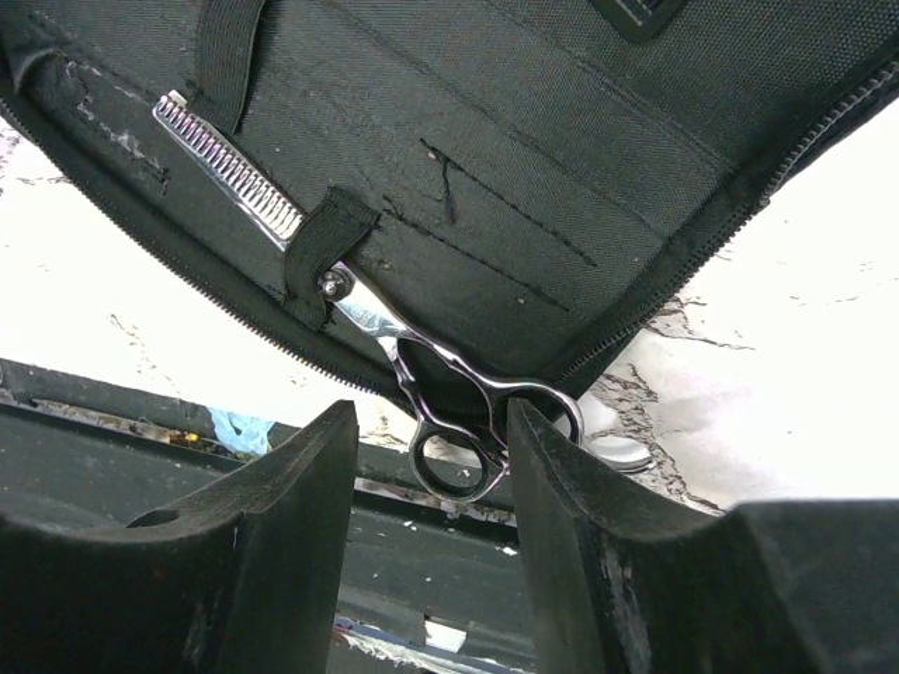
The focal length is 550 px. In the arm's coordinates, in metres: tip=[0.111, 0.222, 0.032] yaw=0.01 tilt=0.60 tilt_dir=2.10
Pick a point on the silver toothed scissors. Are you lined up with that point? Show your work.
Silver toothed scissors: at (368, 311)
Spot straight below the gripper: (448, 390)
Gap right in the picture ≈ -0.021 m
Gap up in the picture ≈ 0.024 m
Picture right, in the arm's axes = (cos(yaw), sin(yaw)) = (cos(0.01), sin(0.01)) = (1.000, 0.010)
Picture up, in the arm's axes = (-sin(yaw), cos(yaw)) = (-0.010, 1.000)
Move = gap right × picture right + gap up × picture up = -0.021 × (1.000, 0.010) + 0.024 × (-0.010, 1.000) = (-0.021, 0.024) m
New position = tip + move = (0.111, 0.222) + (-0.021, 0.024) = (0.090, 0.246) m
Distance to move = √((-0.021)² + 0.024²) = 0.032 m
Lined up (within 0.02 m)? 0.032 ≥ 0.02, so no
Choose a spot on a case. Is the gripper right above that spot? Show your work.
Case: at (562, 153)
Spot straight below the gripper: (448, 390)
Gap right in the picture ≈ 0.030 m
Gap up in the picture ≈ 0.066 m
Picture right, in the arm's axes = (cos(yaw), sin(yaw)) = (cos(0.01), sin(0.01)) = (1.000, 0.010)
Picture up, in the arm's axes = (-sin(yaw), cos(yaw)) = (-0.010, 1.000)
Move = gap right × picture right + gap up × picture up = 0.030 × (1.000, 0.010) + 0.066 × (-0.010, 1.000) = (0.029, 0.066) m
New position = tip + move = (0.111, 0.222) + (0.029, 0.066) = (0.140, 0.288) m
Distance to move = √(0.029² + 0.066²) = 0.072 m
Lined up (within 0.02 m)? 0.072 ≥ 0.02, so no
